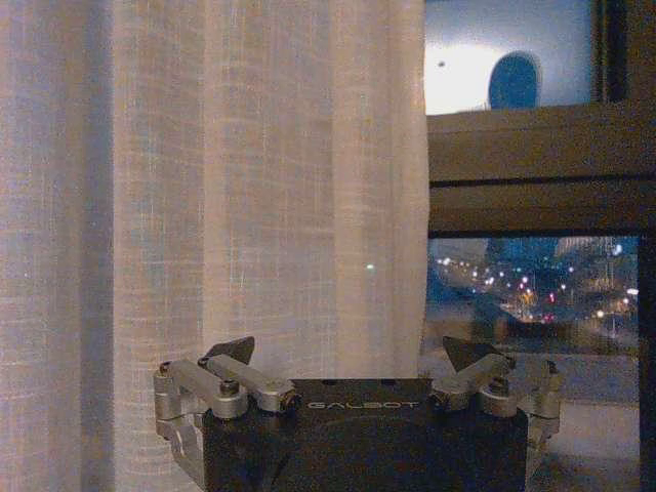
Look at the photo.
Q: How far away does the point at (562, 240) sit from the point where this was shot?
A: 40.6 centimetres.
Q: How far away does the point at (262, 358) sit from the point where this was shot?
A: 30.3 centimetres.
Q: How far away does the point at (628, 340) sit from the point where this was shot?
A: 41.0 centimetres.
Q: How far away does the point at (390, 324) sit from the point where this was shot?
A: 29.1 centimetres.
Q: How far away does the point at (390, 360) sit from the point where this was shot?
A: 29.2 centimetres.
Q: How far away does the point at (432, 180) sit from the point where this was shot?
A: 41.1 centimetres.
